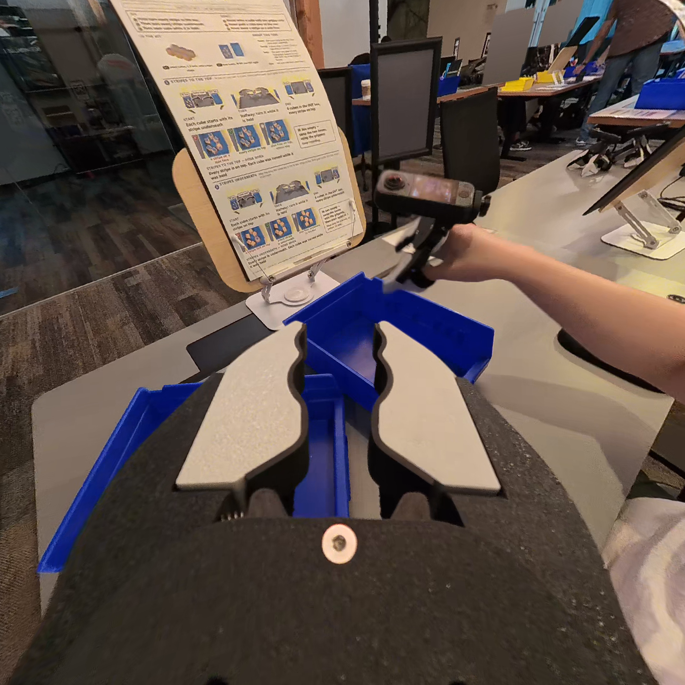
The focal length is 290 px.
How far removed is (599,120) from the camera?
4.830 feet

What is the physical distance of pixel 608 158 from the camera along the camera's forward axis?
4.241ft

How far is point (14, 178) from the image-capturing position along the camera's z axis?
4303 mm

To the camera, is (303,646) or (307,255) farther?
(307,255)

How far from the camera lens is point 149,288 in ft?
7.193

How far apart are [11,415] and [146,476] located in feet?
6.991

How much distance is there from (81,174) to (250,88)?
6.252 m

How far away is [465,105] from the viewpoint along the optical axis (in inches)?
48.57

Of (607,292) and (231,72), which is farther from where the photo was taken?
(231,72)

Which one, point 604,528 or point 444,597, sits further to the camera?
point 604,528

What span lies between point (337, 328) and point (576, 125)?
6.674 m

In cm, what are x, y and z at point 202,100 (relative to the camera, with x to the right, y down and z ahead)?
(-21.4, -36.9, 43.9)

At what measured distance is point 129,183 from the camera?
4430 millimetres

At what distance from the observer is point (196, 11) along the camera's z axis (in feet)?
1.450

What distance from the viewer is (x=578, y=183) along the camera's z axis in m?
1.234

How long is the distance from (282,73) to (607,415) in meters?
0.780

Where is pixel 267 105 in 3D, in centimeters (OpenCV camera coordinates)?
(-12.8, -40.2, 48.8)

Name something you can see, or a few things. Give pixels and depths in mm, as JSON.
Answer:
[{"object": "grey table", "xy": [537, 426], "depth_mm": 442}, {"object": "wooden stand", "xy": [202, 221], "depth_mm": 468}]
